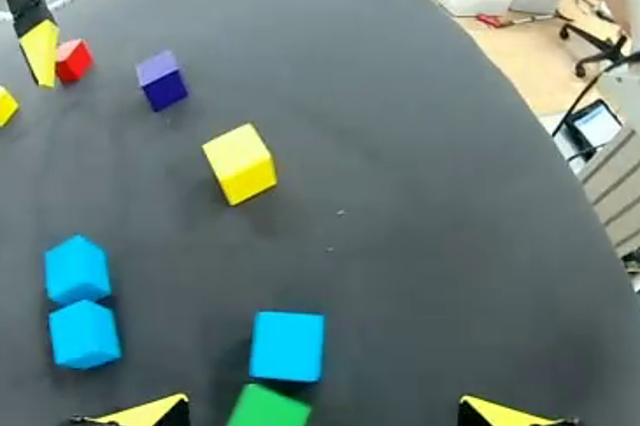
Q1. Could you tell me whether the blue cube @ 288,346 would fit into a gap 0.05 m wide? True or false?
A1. true

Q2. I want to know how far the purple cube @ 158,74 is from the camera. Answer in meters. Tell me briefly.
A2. Roughly 0.221 m from the viewpoint.

